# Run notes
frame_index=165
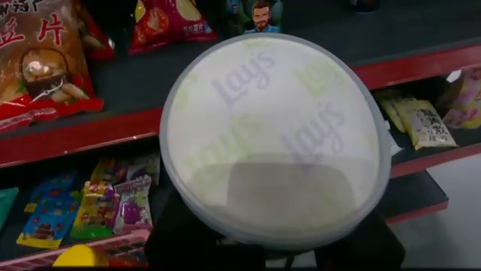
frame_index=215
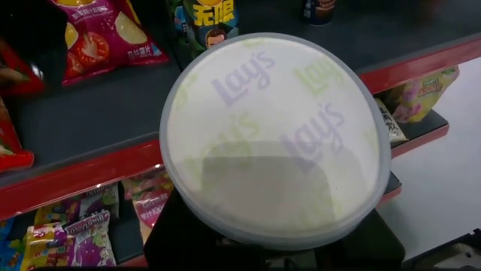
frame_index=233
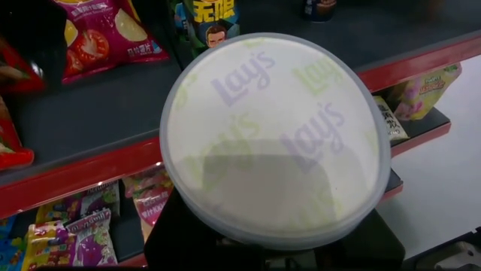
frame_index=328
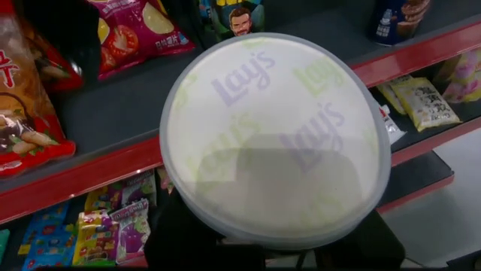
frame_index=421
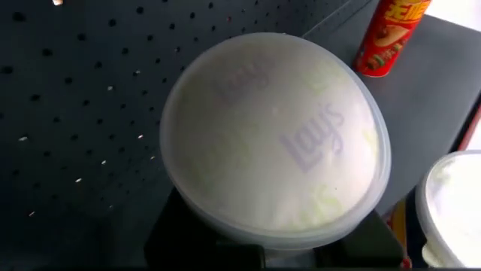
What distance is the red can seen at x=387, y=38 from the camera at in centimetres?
38.5cm

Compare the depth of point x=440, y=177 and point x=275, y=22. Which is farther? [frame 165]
Point x=440, y=177

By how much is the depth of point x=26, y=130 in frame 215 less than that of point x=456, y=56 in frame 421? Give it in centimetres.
14.3cm

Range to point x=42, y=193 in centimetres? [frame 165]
74.5cm

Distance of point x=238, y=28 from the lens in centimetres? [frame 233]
29.8cm

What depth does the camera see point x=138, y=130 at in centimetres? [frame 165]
36.4cm

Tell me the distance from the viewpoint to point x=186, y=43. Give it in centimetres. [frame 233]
43.9cm

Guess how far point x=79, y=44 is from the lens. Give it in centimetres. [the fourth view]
46.8cm

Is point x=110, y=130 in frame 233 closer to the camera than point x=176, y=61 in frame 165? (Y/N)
Y

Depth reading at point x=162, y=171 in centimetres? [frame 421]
34.5cm

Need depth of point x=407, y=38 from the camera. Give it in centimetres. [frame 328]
33.9cm

